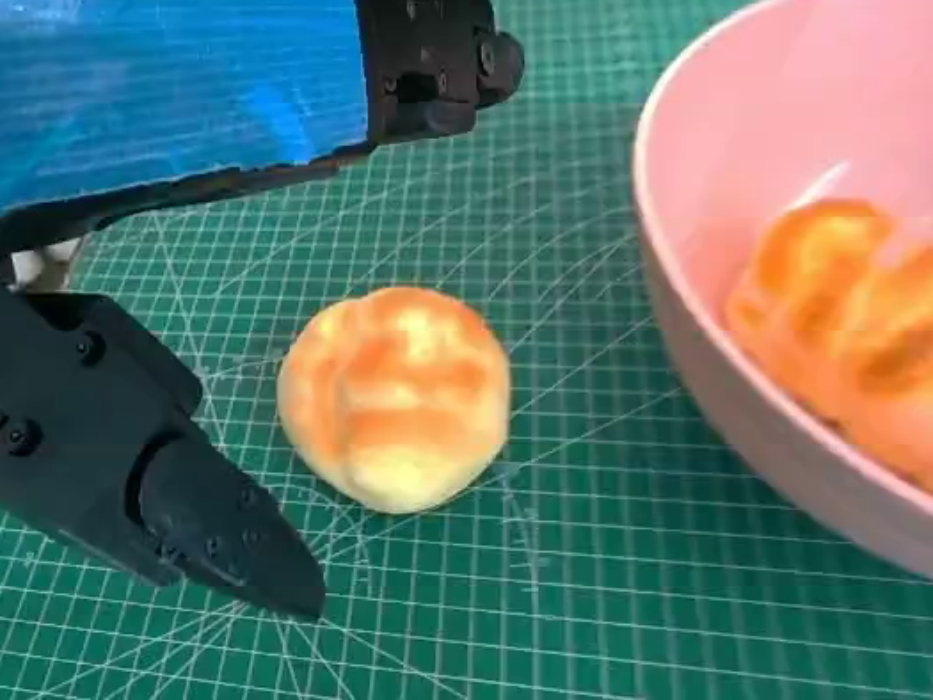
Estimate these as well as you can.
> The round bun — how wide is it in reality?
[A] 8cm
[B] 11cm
A
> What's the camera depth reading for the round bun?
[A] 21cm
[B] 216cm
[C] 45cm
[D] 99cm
A
